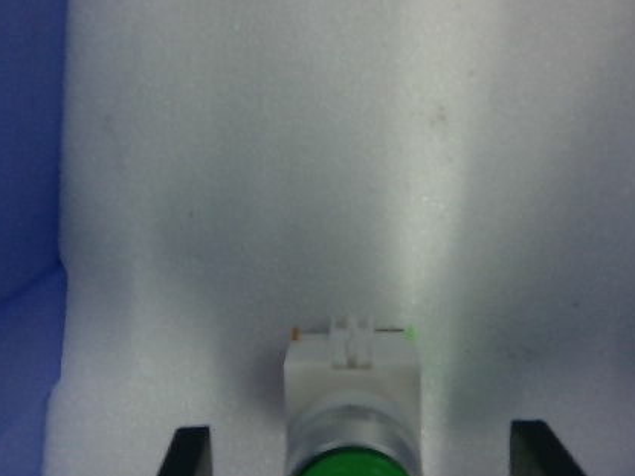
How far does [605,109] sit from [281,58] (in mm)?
92

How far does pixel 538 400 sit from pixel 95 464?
0.457 feet

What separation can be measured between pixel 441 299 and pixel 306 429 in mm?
64

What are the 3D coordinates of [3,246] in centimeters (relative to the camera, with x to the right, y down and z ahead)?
(-7.6, 0.2, 17.1)

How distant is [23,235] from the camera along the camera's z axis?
0.182 metres

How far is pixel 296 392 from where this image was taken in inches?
7.31

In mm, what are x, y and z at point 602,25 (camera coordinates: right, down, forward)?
(79, -59, 193)

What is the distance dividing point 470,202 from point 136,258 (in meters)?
0.100

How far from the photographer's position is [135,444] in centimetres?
22.5

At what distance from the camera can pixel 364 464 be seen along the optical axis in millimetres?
154

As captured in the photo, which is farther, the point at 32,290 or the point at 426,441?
the point at 426,441

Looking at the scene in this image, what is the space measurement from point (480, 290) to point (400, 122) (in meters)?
0.055

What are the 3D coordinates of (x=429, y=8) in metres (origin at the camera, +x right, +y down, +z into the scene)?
(0.031, -0.064, 0.193)

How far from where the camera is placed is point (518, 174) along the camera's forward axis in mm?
203

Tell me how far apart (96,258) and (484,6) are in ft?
0.439

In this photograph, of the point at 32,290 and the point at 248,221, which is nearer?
the point at 32,290

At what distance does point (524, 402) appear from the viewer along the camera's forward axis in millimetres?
220

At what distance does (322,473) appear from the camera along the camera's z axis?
15.5cm

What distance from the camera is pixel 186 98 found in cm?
20.0

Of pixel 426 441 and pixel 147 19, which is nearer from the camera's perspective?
pixel 147 19

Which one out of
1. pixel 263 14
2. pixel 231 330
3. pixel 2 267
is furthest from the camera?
pixel 231 330

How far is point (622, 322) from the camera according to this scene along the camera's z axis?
21.3cm

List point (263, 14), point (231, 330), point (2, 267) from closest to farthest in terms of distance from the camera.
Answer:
point (2, 267)
point (263, 14)
point (231, 330)
